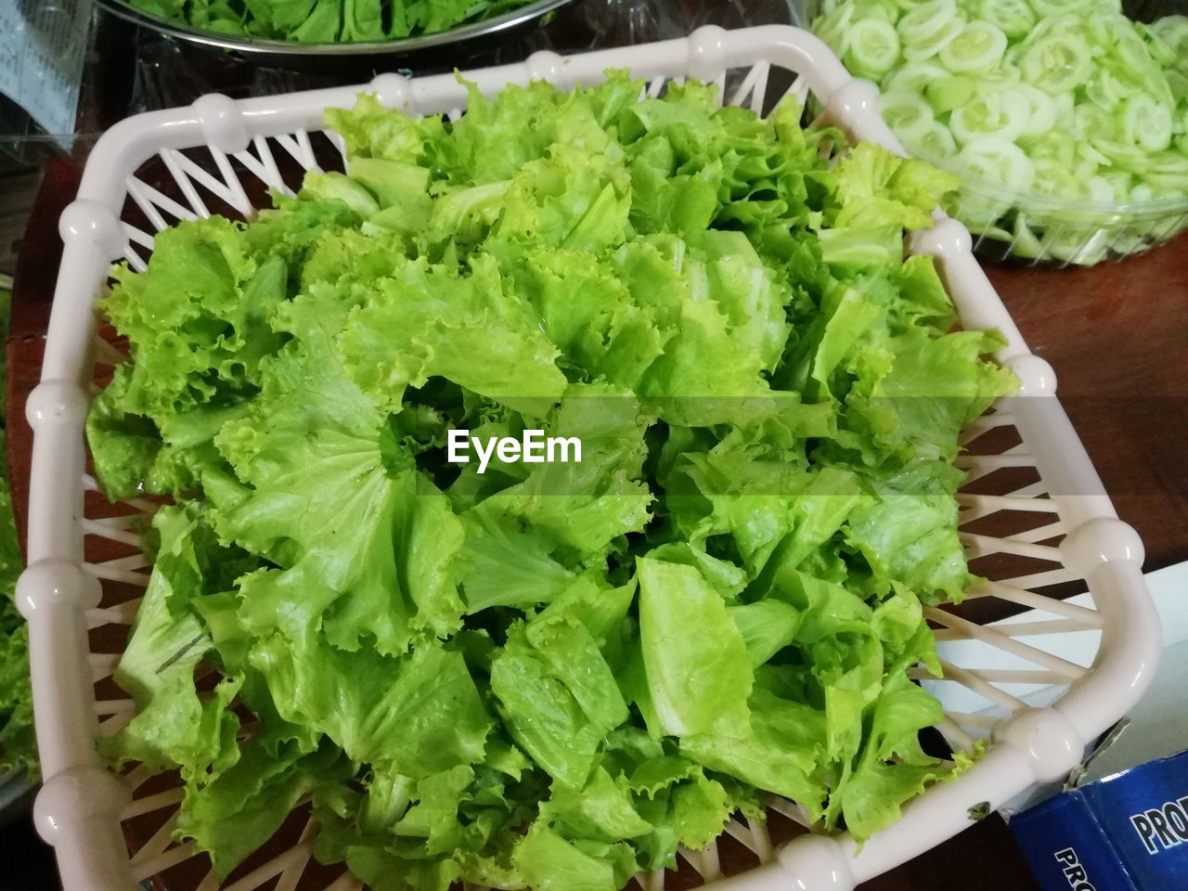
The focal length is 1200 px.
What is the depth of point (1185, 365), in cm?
54.2
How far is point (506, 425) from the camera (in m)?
0.370
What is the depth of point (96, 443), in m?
0.424
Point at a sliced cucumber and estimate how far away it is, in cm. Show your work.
Location: (991, 117)
Endpoints: (949, 127), (1029, 109)
Span in the image = √((1029 - 949)² + (127 - 109)²) = 82 px
Real span ≈ 3.8 cm
Distance from the camera = focal length × real span / span in the image = 1200 × 3.8 / 82 = 55.6 cm
